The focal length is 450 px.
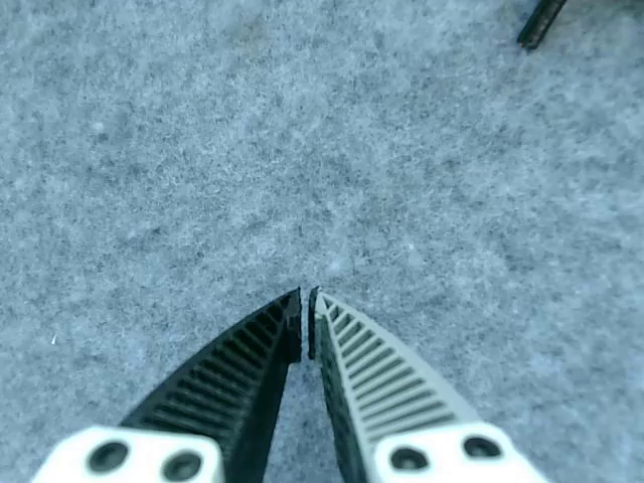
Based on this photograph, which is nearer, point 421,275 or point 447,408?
point 447,408

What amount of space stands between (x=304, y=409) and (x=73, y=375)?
7.8 centimetres

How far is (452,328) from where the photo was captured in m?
0.116

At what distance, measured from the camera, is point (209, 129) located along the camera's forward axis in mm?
132

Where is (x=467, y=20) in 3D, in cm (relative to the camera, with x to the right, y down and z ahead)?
(3.6, -5.5, 11.3)

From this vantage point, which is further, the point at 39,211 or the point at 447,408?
the point at 39,211

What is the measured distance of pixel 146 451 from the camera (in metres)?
0.072

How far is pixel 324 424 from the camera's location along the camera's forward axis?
0.125 meters

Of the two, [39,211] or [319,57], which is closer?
[319,57]

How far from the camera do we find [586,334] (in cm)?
10.8

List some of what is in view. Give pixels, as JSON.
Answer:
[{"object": "black cord", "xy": [541, 22]}]

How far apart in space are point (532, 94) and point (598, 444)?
0.085m

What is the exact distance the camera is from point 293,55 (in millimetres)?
125

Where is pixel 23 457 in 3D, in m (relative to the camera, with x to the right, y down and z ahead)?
(-0.102, 0.074, 0.155)

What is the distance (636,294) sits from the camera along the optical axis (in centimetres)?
10.5

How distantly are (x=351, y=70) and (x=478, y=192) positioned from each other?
0.046m

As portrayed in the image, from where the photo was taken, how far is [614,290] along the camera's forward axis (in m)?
0.106

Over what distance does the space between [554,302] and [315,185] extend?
0.219 ft
